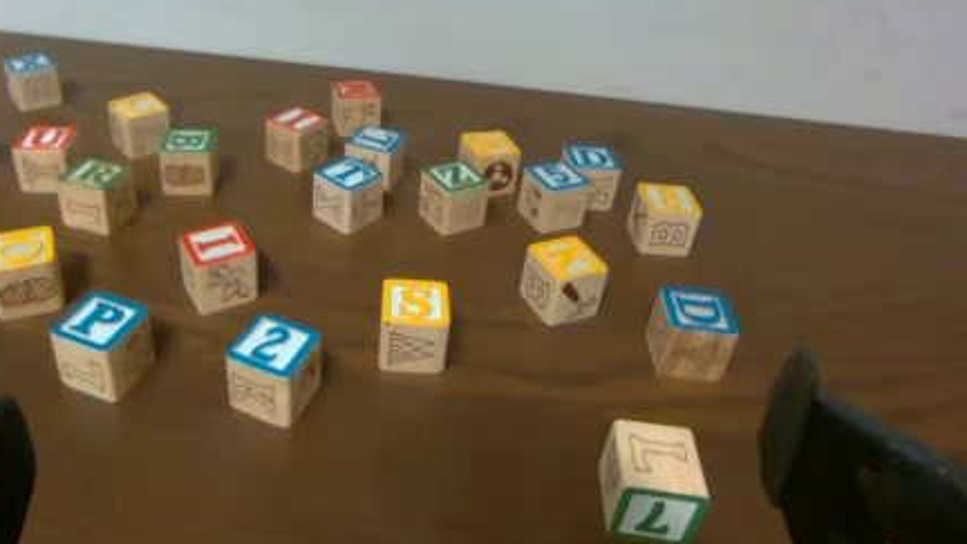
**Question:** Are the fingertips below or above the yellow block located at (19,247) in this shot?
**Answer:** below

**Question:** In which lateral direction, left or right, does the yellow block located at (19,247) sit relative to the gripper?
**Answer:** left

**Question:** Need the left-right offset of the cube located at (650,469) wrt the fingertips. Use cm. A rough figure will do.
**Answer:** right by 9 centimetres

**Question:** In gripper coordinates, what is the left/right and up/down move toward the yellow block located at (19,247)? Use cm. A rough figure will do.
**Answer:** left by 18 centimetres / down by 9 centimetres

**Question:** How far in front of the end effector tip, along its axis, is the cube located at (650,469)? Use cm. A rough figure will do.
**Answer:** about 12 centimetres

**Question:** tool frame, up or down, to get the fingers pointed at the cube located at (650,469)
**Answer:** down

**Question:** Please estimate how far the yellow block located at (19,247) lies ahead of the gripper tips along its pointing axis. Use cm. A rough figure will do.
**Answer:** about 23 centimetres

